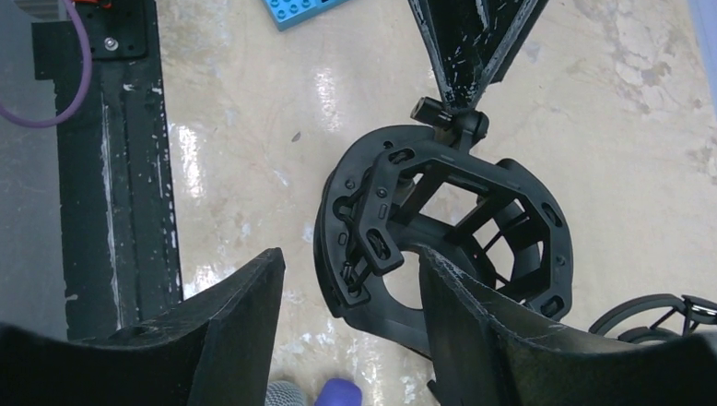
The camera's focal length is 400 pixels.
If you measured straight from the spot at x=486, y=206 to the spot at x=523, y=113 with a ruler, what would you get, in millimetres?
380
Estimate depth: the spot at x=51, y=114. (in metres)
0.422
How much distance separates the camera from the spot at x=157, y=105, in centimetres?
44.3
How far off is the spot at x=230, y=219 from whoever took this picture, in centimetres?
43.8
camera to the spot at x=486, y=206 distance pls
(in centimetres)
17.4
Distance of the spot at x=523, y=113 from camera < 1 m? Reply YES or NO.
YES
